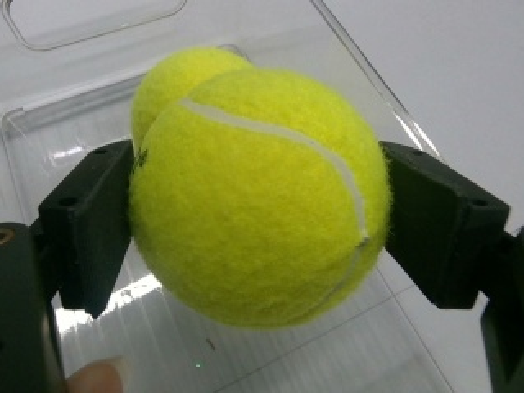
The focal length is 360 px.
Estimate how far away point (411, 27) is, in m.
0.249
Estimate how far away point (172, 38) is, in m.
0.233
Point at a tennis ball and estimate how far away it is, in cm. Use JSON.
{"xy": [261, 192], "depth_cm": 5.9}
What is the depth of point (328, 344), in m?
0.162
